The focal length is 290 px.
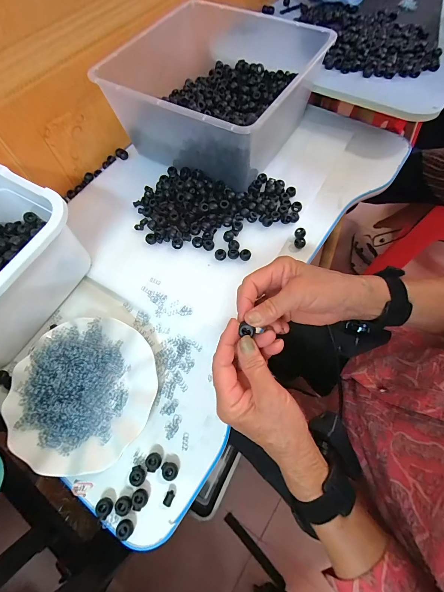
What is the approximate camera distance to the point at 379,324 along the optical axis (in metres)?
0.32

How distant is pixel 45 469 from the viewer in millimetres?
320

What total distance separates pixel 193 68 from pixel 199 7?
120 millimetres

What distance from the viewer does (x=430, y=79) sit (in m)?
0.55

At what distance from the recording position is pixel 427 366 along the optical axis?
0.31m

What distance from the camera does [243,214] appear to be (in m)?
0.47

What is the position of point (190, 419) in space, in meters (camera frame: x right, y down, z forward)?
(-0.039, 0.153, 0.356)

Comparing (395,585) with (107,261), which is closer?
(395,585)

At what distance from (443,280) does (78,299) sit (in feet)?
1.60

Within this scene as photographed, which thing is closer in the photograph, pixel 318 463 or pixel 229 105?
pixel 318 463

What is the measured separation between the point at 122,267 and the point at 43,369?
0.18 meters

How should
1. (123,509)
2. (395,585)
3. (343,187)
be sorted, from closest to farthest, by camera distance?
(395,585), (123,509), (343,187)

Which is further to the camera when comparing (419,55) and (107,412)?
(419,55)

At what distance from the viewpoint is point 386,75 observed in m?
0.55

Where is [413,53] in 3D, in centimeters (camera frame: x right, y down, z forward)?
(38.0, -48.3, 56.5)

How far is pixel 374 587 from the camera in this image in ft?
0.78

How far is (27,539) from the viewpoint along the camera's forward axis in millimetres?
399

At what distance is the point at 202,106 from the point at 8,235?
0.40 meters

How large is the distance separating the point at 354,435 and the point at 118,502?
0.958ft

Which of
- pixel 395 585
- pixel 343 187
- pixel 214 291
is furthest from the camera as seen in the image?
pixel 343 187

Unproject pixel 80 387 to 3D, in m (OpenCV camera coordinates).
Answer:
(-0.176, 0.114, 0.357)

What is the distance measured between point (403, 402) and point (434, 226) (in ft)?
2.19

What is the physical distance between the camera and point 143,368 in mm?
374
